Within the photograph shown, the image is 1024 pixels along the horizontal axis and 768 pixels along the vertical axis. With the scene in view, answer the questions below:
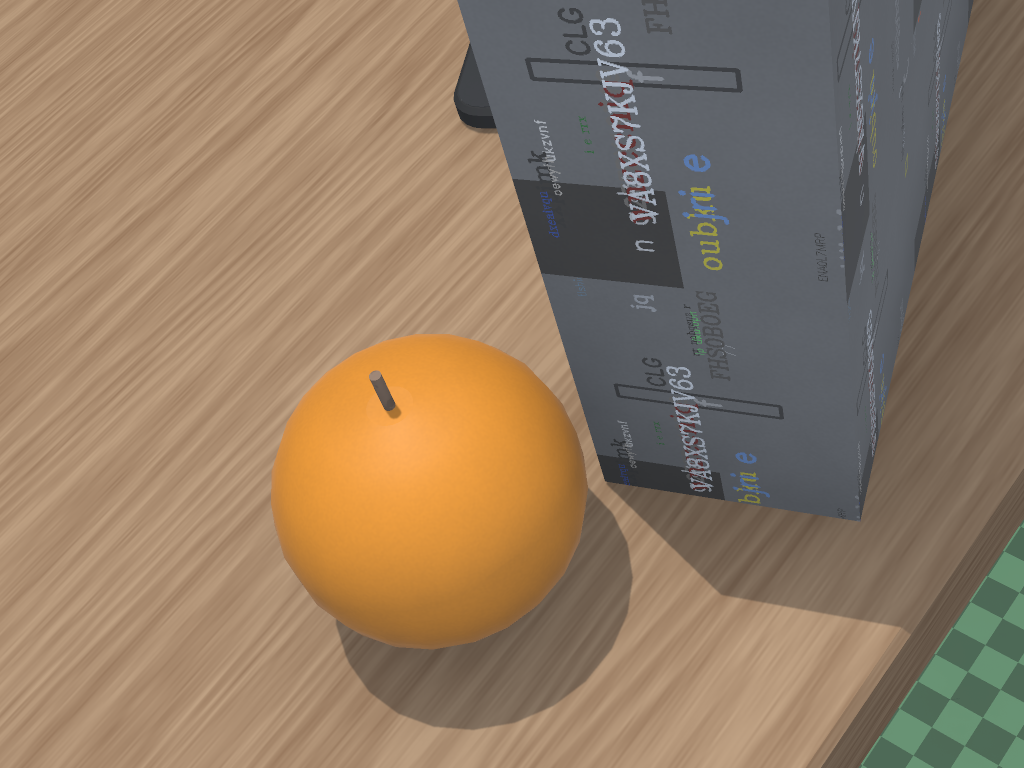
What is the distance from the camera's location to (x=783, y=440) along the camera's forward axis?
1.017 ft

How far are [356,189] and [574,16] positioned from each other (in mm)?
204

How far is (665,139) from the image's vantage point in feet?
0.813

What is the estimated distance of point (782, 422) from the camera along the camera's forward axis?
0.305m

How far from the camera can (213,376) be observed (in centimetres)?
39.6

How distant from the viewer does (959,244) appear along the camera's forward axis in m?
0.368

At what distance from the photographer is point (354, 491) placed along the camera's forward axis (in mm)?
289

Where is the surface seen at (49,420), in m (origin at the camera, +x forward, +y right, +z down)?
(0.400, -0.125, 0.010)

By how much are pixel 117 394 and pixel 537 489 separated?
0.155 m

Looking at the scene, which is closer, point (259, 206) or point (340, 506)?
point (340, 506)

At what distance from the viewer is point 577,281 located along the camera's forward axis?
0.288m

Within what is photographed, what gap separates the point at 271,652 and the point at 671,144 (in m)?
0.161

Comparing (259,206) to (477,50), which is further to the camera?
(259,206)

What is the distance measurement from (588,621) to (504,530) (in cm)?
4.8

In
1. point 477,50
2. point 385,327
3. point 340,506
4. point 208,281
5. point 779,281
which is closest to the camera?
point 477,50

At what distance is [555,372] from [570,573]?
58 millimetres

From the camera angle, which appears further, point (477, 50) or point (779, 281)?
point (779, 281)

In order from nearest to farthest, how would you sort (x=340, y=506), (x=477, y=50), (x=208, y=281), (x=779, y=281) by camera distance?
(x=477, y=50) < (x=779, y=281) < (x=340, y=506) < (x=208, y=281)

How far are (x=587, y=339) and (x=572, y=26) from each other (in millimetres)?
84

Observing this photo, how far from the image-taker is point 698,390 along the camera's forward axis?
12.00 inches

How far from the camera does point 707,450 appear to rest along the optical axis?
1.058 feet

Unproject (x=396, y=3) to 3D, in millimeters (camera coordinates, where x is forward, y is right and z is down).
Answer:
(477, -37, -123)

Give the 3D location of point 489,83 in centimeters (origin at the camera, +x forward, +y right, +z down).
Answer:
(25.0, -0.4, -5.1)
